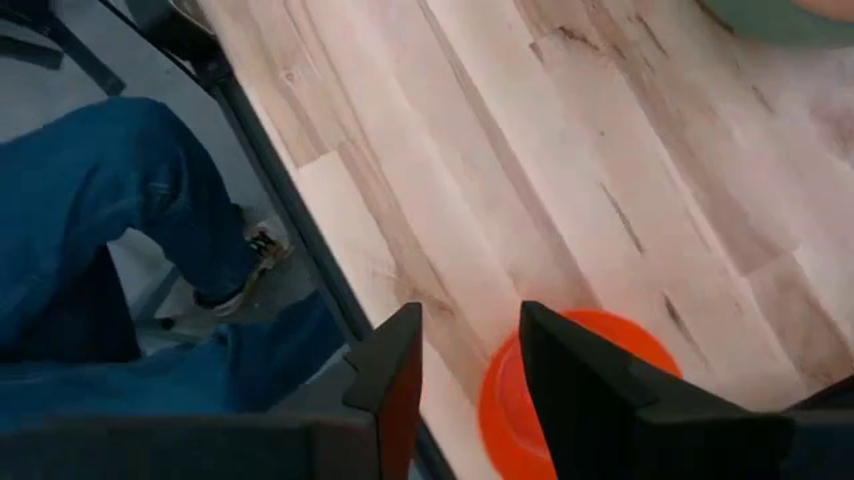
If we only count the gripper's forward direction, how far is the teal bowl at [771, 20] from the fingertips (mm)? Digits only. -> 176
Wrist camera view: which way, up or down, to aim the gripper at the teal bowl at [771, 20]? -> up
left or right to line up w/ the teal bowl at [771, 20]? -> right
